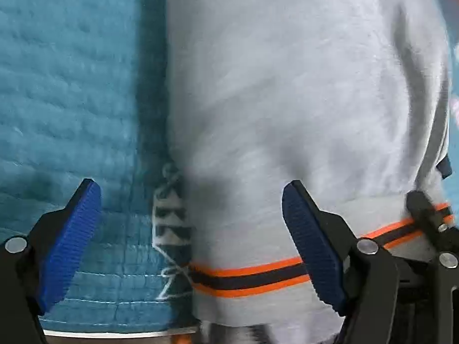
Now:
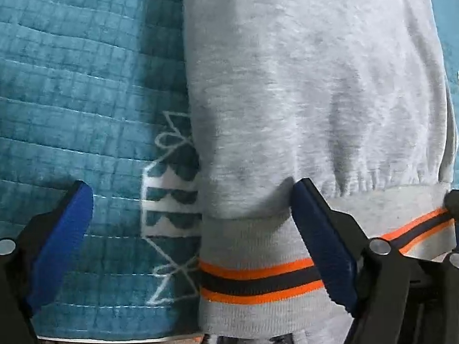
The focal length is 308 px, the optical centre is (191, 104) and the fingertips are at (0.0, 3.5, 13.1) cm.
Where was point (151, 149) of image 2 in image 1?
[155, 176]
